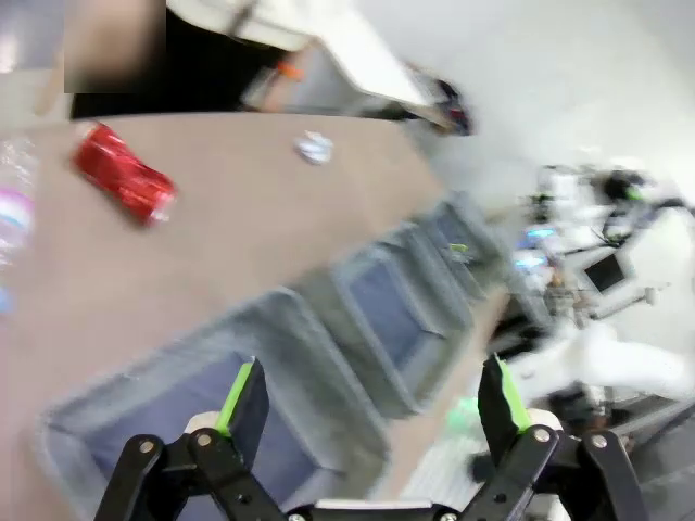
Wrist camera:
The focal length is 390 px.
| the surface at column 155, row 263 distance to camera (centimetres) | 38.3 |
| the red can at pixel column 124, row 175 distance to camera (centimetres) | 34.9 |
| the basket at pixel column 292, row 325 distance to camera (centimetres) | 39.5 |
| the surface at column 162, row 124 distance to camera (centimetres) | 46.6 |
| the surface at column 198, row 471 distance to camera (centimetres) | 9.0 |
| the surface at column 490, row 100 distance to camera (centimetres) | 321.6 |
